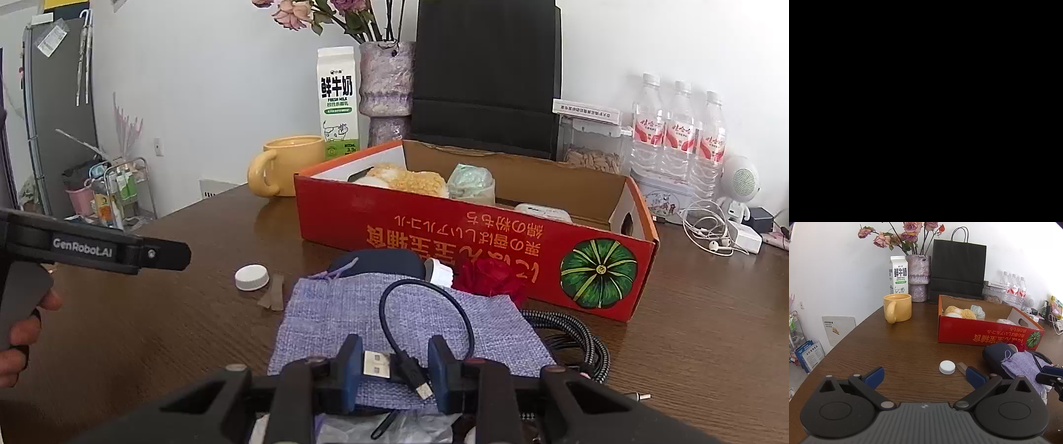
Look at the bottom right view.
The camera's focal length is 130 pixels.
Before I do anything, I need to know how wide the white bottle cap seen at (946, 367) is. 30 mm
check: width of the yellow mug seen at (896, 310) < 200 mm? Yep
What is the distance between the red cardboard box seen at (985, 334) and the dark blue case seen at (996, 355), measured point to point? 81 mm
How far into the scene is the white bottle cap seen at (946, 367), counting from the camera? 226 mm
